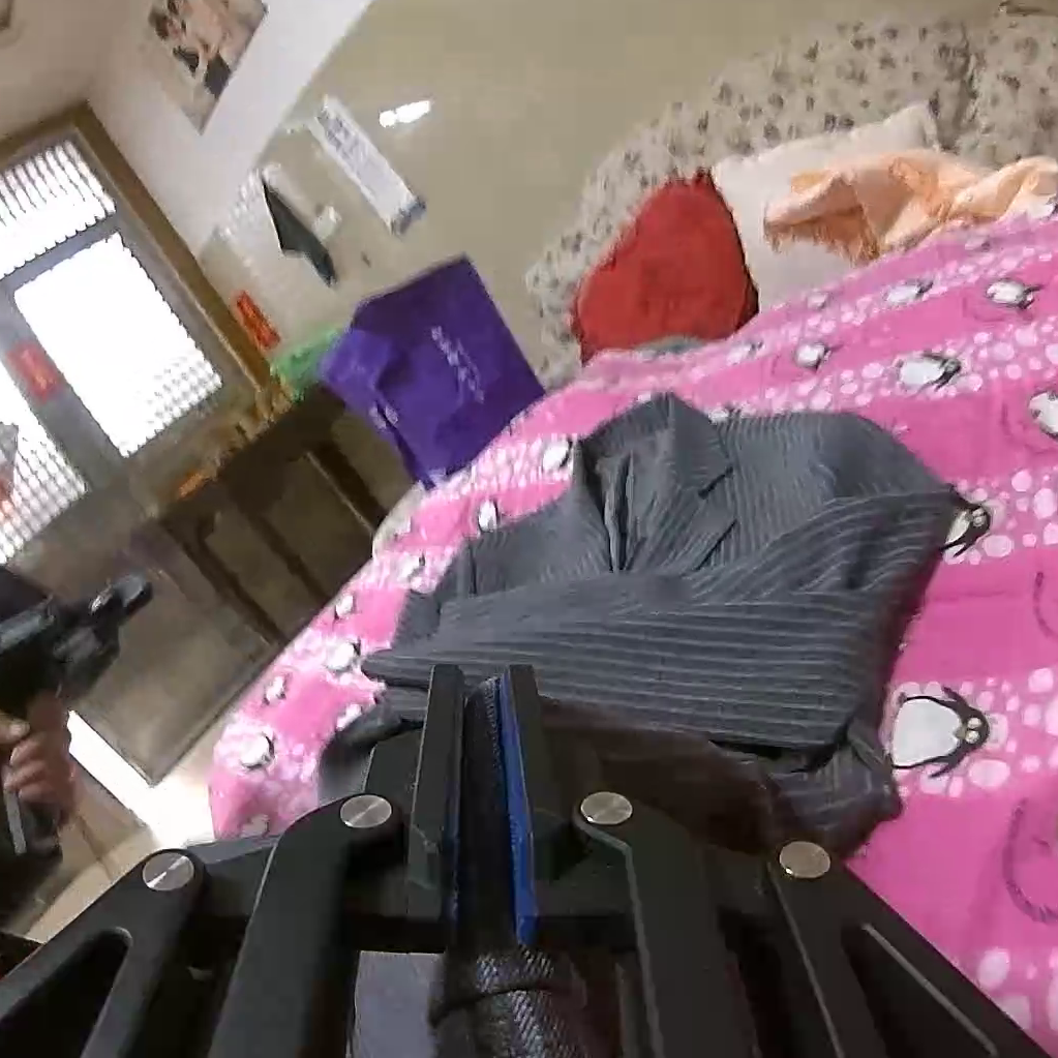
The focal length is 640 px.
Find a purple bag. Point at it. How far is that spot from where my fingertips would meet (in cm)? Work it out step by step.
Where the fingertips would meet: at (472, 693), depth ≈ 12.9 cm
Purple bag: at (428, 359), depth ≈ 103.6 cm
Forward = object depth − fingertip depth = 103.6 − 12.9 = 90.7 cm
Right of the fingertips ≈ -6.4 cm
Down from the fingertips ≈ -29.8 cm
Total distance = √(forward² + right² + down²) = √(90.7² + (-6.4)² + (-29.8)²) = 95.7 cm
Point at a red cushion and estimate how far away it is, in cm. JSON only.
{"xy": [675, 275], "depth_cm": 100.6}
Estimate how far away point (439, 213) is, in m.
1.803
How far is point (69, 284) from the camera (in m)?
2.416
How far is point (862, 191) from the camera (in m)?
0.621
